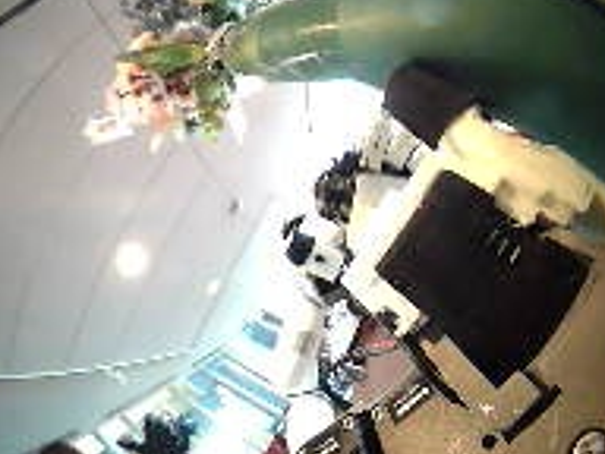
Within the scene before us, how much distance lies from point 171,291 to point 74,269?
115.3 cm

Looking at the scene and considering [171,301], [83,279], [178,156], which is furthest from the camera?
[171,301]

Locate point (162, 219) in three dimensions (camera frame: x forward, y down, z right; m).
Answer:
(1.788, -0.086, -1.161)

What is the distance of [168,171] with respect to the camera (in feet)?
5.576

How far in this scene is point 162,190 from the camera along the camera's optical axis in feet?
5.557

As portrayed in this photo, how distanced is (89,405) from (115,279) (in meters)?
1.324

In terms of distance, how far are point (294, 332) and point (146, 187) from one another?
1686 millimetres

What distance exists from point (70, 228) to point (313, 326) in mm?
1533

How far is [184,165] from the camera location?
1839 mm

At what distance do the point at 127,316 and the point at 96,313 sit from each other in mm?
359

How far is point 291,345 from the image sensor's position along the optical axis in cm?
37.7

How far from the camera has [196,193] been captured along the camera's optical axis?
6.928 ft

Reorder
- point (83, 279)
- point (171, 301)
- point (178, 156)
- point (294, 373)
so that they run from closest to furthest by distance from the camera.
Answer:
point (294, 373)
point (83, 279)
point (178, 156)
point (171, 301)

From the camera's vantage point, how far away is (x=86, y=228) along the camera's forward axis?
3.729 ft

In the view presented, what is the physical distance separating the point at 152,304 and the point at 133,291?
325mm

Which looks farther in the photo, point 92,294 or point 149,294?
point 149,294

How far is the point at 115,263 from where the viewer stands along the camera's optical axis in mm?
1427

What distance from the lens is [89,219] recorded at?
1.146 metres

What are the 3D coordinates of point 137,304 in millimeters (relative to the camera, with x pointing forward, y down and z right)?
(1741, 660, -1466)

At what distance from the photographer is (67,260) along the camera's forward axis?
1037 millimetres

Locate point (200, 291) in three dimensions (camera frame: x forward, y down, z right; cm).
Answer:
(267.6, 77.8, -125.3)

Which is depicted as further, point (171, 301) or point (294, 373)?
point (171, 301)
